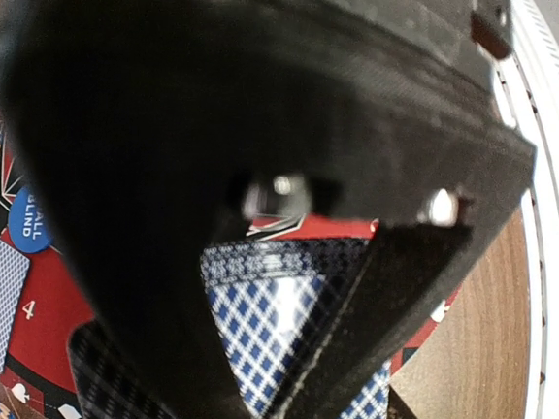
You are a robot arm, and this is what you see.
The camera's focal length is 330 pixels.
<question>Which of the surface at column 530, row 47 and the surface at column 24, row 299 is at the greater distance from the camera?</question>
<answer>The surface at column 530, row 47.</answer>
<question>depth of the surface at column 431, row 412
Give it in centimetres.</question>
<answer>15.2 centimeters.</answer>
<question>I want to know how far the surface at column 64, row 289 is from the camera. Give it in centimetres.</question>
<answer>16.1 centimeters.</answer>
<question>How far are the surface at column 396, row 313 and the surface at column 68, row 298 from each other, in centimetres?</question>
<answer>18.4 centimeters.</answer>
<question>how far is the surface at column 312, row 223 from the surface at column 24, row 299 in real life
Give it in centimetres.</question>
<answer>18.5 centimeters.</answer>
